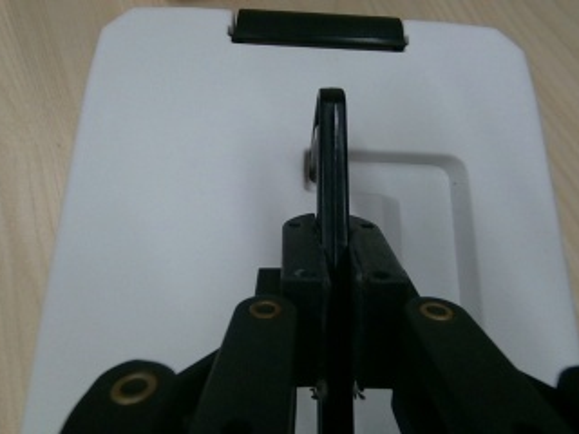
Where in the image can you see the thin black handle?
(332, 149)

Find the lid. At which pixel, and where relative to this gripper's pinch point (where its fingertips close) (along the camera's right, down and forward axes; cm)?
(176,199), offset (-4.7, -1.2, 2.4)

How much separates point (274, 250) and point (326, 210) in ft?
0.099

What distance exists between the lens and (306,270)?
0.255 ft

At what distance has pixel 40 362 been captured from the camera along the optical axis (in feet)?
0.394

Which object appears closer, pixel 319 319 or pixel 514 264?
pixel 319 319

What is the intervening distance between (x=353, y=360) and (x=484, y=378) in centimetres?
2.8

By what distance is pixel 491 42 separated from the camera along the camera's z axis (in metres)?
0.162

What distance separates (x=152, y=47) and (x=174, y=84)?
1.9cm

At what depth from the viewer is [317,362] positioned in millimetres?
76

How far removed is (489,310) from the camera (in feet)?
0.433

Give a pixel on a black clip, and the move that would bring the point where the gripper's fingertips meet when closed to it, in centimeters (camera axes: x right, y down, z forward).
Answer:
[317,28], offset (0.3, -8.2, 4.3)

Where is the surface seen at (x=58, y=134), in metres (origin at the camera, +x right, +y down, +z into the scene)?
(-0.101, -0.036, 0.170)

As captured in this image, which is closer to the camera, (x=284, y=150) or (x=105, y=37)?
(x=284, y=150)

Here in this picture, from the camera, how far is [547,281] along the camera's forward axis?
135 millimetres

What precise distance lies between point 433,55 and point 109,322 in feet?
0.512

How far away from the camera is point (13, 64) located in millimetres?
178

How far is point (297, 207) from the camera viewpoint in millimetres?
125

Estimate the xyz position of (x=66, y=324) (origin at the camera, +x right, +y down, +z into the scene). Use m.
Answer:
(-0.071, 0.034, 0.123)
